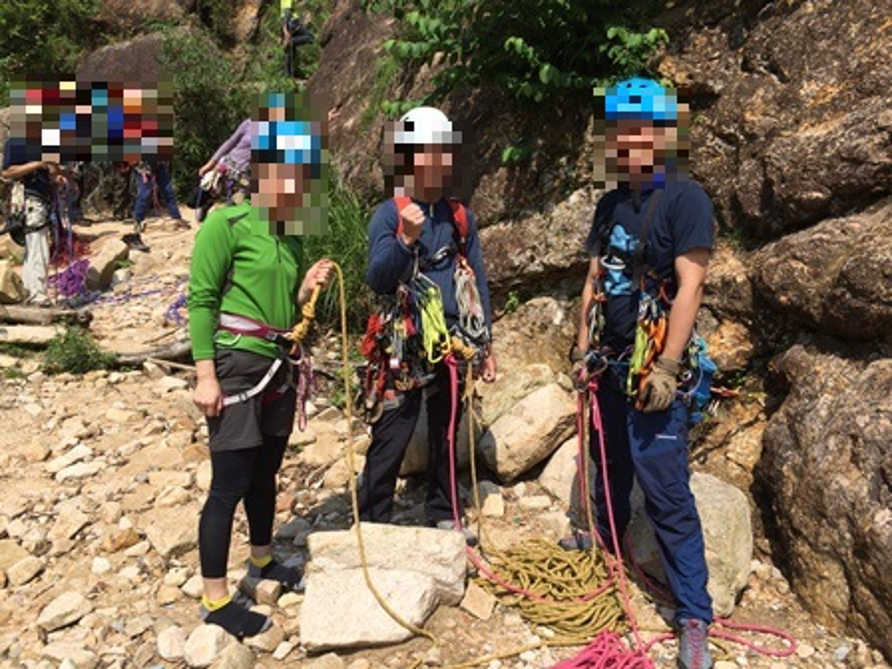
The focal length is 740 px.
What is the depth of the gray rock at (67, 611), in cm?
317.8
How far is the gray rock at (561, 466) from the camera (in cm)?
399.4
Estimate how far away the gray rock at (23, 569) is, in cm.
351.4
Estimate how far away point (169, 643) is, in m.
2.938
